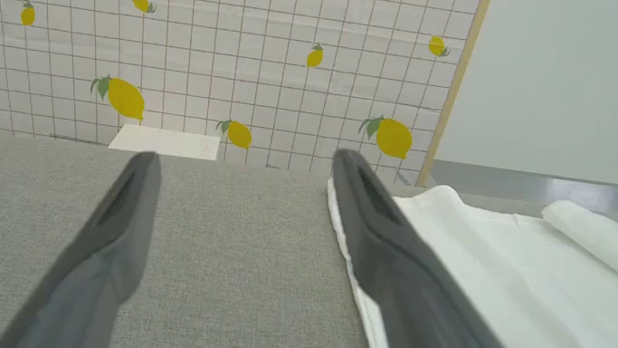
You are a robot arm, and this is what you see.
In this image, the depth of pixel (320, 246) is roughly 365 millimetres.
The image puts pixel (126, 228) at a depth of 82 millimetres.
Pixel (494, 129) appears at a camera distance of 1215 millimetres.
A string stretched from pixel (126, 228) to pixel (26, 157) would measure 396 millimetres.
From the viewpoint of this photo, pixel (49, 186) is 360 millimetres away.
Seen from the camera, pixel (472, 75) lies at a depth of 1127 millimetres.
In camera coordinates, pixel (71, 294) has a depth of 68 millimetres.
